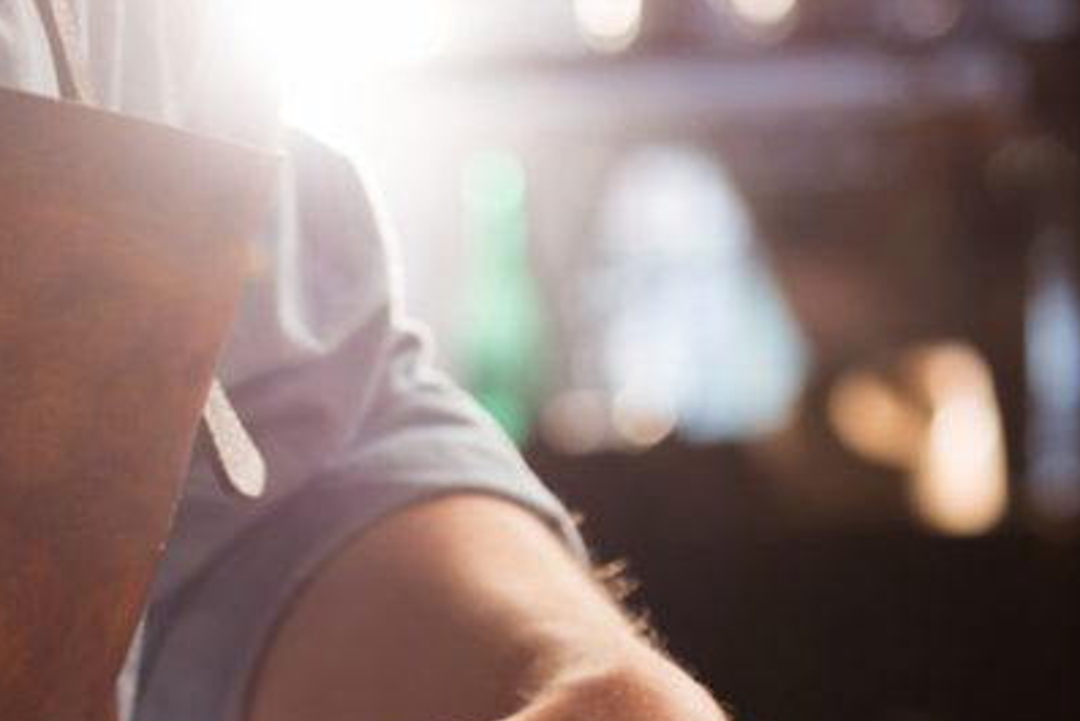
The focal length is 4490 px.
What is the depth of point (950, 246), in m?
3.250
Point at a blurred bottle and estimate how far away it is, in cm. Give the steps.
Location: (501, 295)
Edges: (491, 153), (512, 439)
Apparent size = √((512 − 491)² + (439 − 153)²) = 287 px
Real size ≈ 21.6 cm
Distance from the camera = focal length × real size / apparent size = 4490 × 21.6 / 287 = 337.9 cm
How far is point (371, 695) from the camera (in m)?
1.212
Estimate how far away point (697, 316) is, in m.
3.601
